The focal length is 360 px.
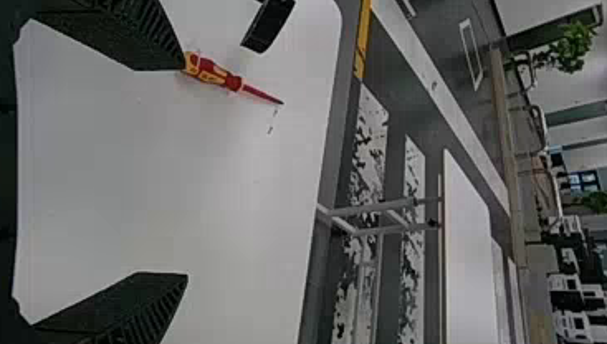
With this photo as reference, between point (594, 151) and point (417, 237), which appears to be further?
point (594, 151)

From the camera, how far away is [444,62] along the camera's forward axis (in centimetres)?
434.0

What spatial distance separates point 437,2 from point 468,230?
4.295 meters

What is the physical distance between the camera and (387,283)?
2283mm

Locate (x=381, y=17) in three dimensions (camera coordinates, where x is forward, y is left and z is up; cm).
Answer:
(307.5, -67.6, 134.6)

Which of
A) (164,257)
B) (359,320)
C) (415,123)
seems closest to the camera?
(164,257)

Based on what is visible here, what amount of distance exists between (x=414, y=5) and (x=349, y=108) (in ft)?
7.485

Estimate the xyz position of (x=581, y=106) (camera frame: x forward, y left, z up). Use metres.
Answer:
(8.102, -6.536, 1.541)

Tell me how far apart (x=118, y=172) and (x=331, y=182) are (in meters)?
1.661

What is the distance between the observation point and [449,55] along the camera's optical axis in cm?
460.3

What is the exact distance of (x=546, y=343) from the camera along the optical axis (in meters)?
5.407

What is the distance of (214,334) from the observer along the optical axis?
0.442 meters

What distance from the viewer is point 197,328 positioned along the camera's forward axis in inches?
16.83

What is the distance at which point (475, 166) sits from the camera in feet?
15.226

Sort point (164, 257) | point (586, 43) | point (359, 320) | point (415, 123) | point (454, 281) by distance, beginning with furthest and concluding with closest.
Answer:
point (586, 43) → point (415, 123) → point (359, 320) → point (454, 281) → point (164, 257)

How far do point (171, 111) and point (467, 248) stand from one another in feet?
3.922

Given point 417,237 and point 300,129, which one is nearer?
point 300,129

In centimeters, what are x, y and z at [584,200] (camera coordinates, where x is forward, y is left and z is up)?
(872.7, -710.9, -73.3)

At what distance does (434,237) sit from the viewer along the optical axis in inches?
120.27

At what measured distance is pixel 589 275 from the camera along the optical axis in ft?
24.807

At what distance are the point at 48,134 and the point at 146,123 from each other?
0.099 meters

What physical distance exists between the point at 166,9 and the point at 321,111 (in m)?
0.334

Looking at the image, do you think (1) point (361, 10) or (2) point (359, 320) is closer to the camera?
(2) point (359, 320)
